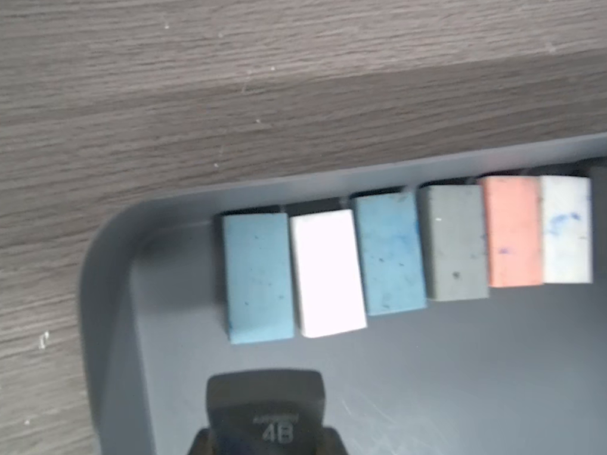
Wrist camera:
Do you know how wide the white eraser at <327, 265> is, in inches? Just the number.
1.0
